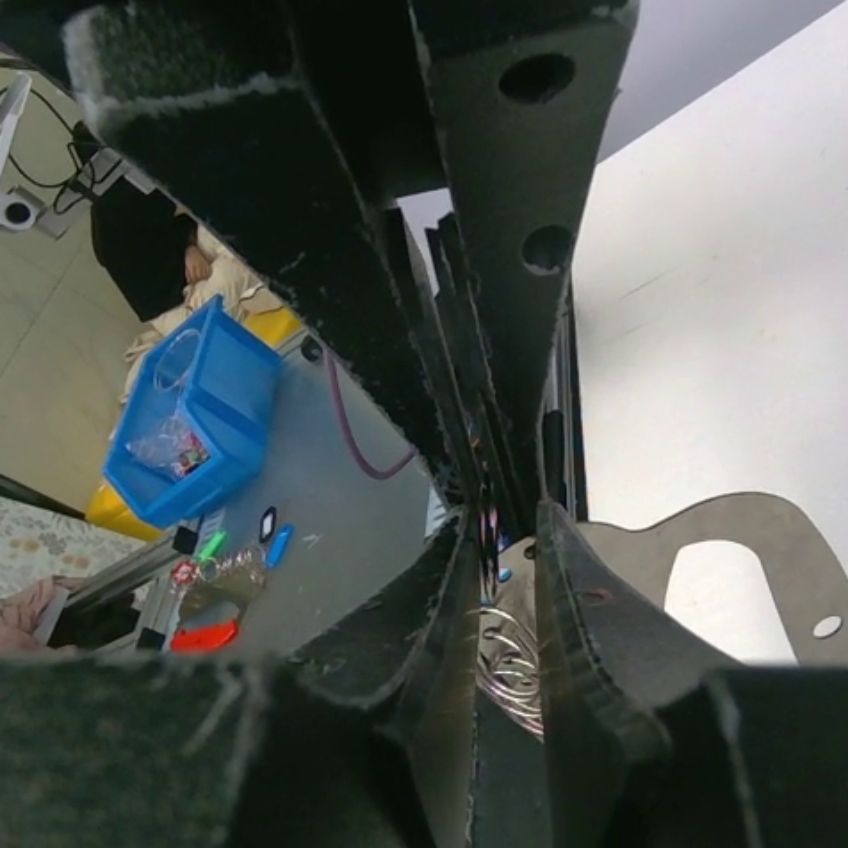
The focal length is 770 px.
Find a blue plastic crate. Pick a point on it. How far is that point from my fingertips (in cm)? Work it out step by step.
Where the fingertips would meet: pixel (507, 519), depth ~ 14.9 cm
Blue plastic crate: pixel (205, 380), depth ~ 85.4 cm
Forward = object depth - fingertip depth = 85.4 - 14.9 = 70.5 cm
Right of the fingertips ~ -34.2 cm
Down from the fingertips ~ -7.0 cm
Straight-line distance = sqrt(forward**2 + right**2 + down**2) = sqrt(70.5**2 + (-34.2)**2 + (-7.0)**2) = 78.7 cm
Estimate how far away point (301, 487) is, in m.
0.778
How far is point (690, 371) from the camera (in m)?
0.517
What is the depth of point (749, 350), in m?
0.493
